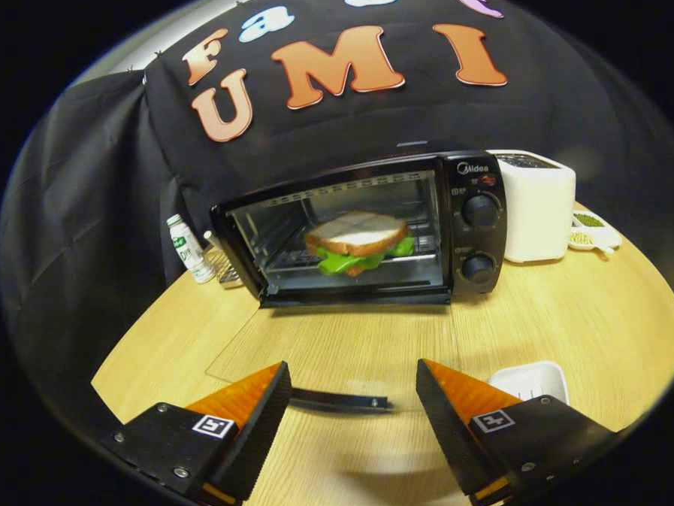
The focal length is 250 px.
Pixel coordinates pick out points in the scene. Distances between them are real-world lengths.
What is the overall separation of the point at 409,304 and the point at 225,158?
834 mm

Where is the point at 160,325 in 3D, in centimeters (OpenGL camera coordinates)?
(-39.5, -17.6, -41.9)

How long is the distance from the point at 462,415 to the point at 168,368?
16.83 inches

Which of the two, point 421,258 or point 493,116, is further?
point 493,116

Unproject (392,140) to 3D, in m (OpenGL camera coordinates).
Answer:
(0.147, 0.355, -0.599)

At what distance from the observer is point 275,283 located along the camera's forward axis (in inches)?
13.38

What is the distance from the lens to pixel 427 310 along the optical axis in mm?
274

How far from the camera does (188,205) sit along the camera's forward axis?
925mm

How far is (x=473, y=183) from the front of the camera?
7.28 inches

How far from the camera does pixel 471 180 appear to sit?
184mm

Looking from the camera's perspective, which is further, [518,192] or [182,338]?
[182,338]

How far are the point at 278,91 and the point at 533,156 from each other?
69.8cm

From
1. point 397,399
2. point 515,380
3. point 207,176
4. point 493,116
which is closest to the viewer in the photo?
point 515,380

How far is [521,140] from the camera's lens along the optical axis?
46.8cm

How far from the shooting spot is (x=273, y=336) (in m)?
0.305

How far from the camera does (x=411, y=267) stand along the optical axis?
289mm

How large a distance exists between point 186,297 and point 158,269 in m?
0.549
